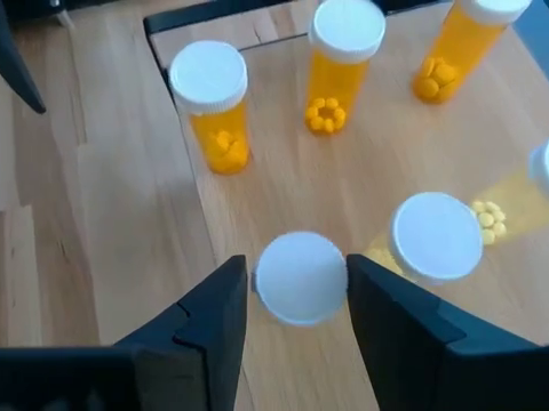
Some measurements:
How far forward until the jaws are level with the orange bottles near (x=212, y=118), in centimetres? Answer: 3.8 centimetres
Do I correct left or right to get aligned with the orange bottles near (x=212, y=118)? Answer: Left
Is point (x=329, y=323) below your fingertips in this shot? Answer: Yes
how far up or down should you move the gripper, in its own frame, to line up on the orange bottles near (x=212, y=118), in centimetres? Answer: Up by 3.9 centimetres
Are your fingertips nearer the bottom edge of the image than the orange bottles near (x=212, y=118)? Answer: Yes
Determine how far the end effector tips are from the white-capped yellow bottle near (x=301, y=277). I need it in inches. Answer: 0.3 inches
